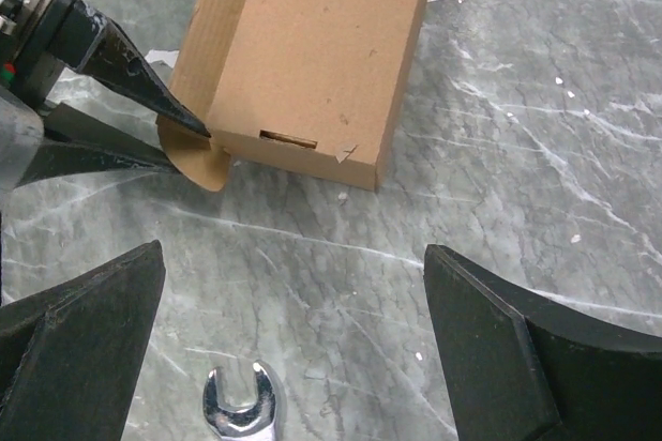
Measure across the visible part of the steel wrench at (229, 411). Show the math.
True size: about 4.1 cm
Edges: (204, 413), (277, 408)
Size in pixels = sqrt((277 - 204)^2 + (413 - 408)^2) = 73 px
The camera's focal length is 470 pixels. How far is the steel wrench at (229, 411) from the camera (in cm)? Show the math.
Distance = focal length * true size / size in pixels = 470 * 4.1 / 73 = 26.4 cm
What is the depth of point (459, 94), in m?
0.279
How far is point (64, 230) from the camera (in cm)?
29.5
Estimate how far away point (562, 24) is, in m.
0.279
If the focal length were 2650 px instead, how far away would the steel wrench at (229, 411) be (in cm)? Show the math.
Distance = focal length * true size / size in pixels = 2650 * 4.1 / 73 = 148.8 cm
